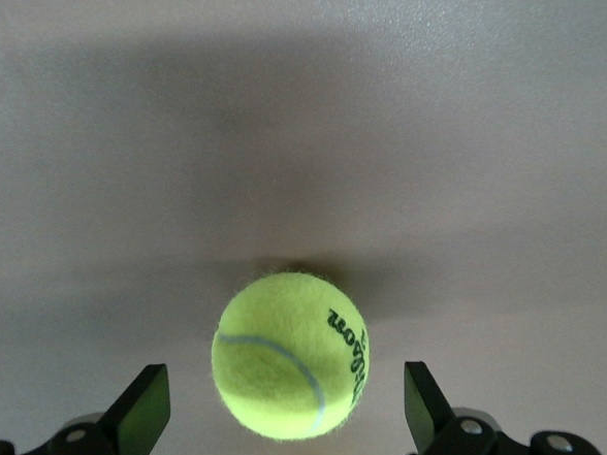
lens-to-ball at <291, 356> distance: 14.8 centimetres
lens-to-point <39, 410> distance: 23.9 centimetres
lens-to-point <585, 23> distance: 14.6 centimetres
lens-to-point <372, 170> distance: 17.3 centimetres
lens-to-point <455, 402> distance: 22.4 centimetres
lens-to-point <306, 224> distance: 18.5 centimetres
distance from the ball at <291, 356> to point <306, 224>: 6.2 centimetres
